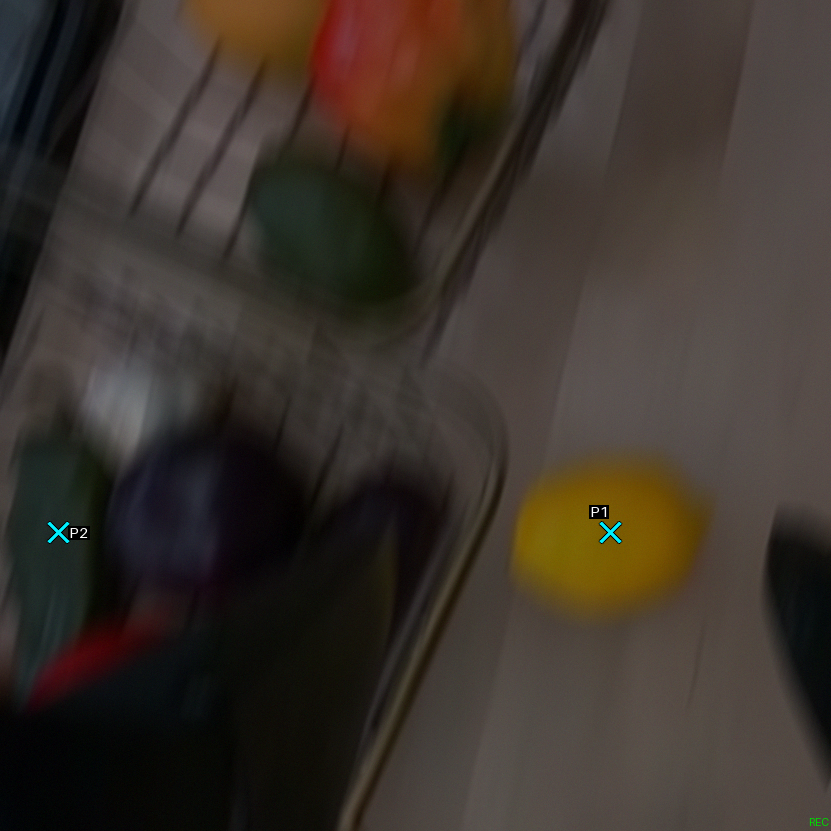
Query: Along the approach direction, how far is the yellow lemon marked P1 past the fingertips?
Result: 125 millimeters
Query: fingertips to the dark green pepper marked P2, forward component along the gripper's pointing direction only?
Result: 146 millimeters
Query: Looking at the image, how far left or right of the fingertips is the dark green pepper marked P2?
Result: left by 180 millimeters
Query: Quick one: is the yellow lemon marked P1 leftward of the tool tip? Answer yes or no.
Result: no
